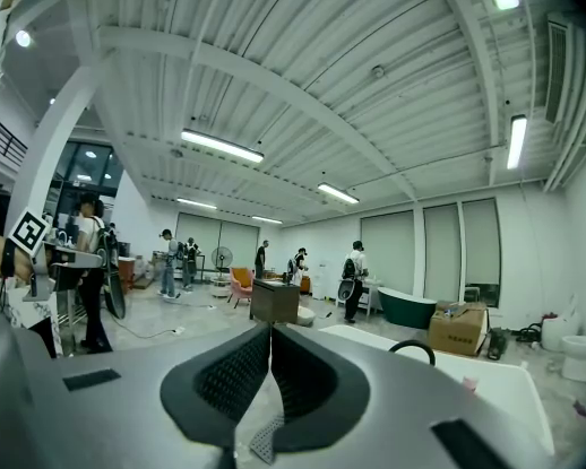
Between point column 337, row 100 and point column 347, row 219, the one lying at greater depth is point column 347, row 219.
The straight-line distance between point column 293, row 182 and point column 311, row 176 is 0.5 m.
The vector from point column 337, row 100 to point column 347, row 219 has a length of 4.0 m.
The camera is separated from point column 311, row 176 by 3.6 m.
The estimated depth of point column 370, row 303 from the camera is 3.8 m.
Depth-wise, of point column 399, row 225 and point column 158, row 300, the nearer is point column 158, row 300.
